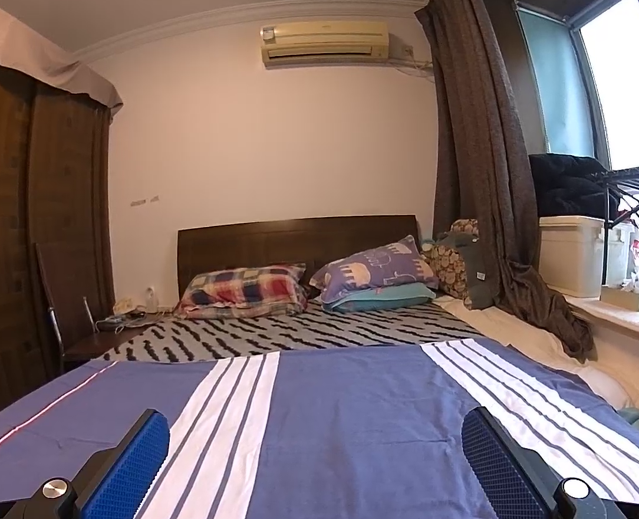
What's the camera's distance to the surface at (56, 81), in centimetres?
150
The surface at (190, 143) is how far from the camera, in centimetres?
224
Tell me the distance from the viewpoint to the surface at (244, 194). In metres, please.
2.26
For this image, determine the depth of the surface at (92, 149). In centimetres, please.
207
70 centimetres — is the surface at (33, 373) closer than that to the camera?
nope
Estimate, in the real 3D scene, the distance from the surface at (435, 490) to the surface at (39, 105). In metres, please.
2.32
